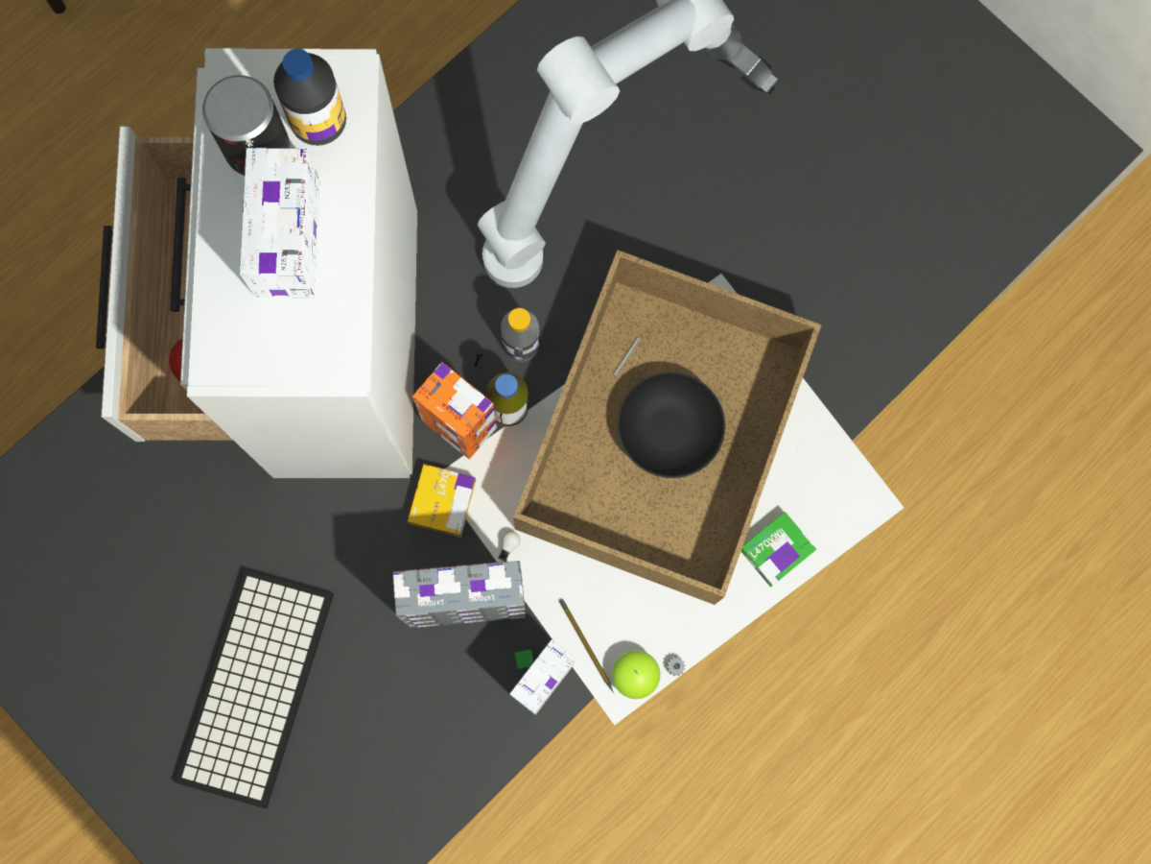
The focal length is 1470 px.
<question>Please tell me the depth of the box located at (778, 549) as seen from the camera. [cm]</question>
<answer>205 cm.</answer>
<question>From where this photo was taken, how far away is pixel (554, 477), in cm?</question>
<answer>209 cm.</answer>
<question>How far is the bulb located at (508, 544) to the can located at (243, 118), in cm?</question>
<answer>75 cm.</answer>
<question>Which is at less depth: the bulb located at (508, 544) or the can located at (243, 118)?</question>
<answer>The can.</answer>
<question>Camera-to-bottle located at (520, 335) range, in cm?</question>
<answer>201 cm.</answer>
